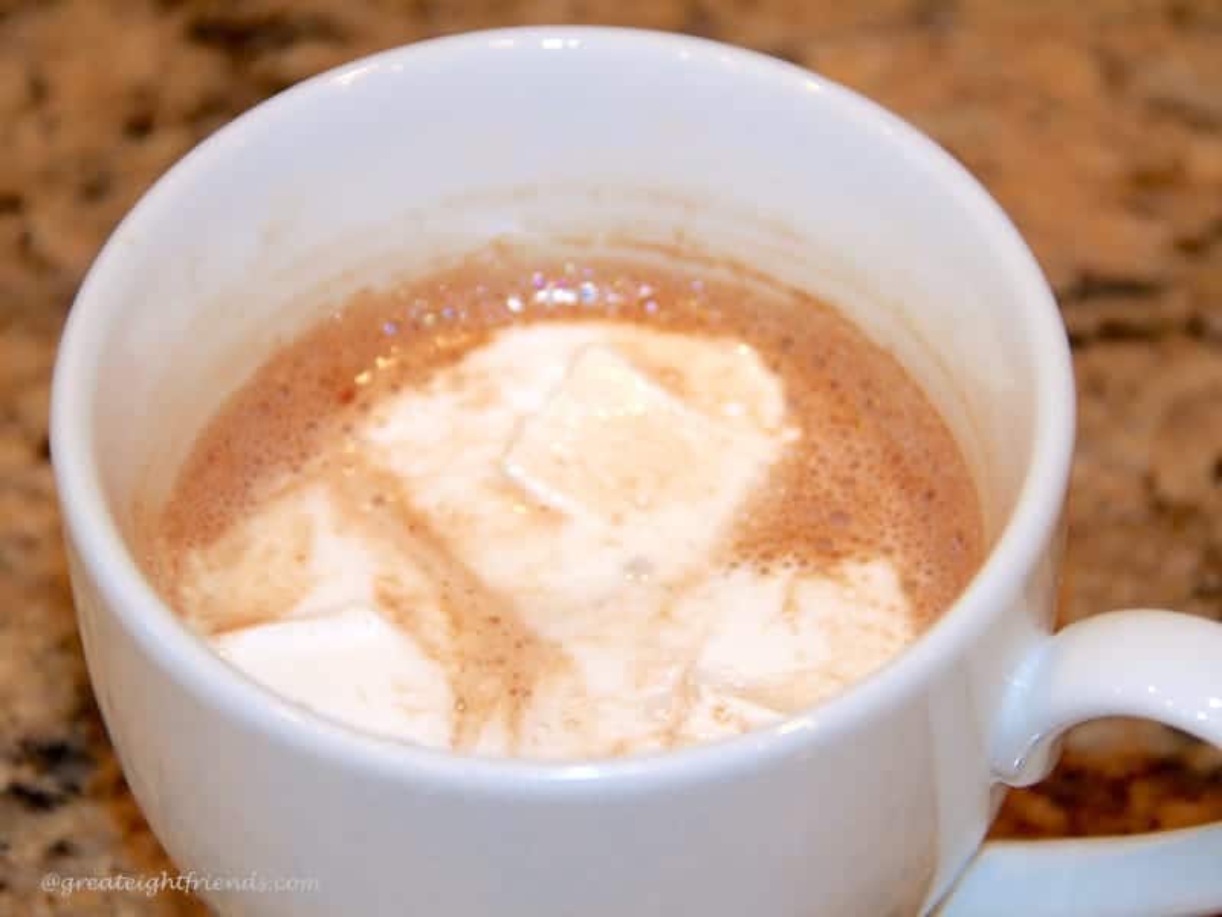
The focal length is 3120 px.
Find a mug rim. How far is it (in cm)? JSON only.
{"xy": [539, 775], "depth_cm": 23.7}
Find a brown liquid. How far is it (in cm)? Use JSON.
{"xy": [443, 318], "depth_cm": 32.3}
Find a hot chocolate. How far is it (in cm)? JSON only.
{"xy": [567, 512], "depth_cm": 29.5}
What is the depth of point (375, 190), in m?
0.307
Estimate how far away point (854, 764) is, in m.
0.244
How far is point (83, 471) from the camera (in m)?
0.260
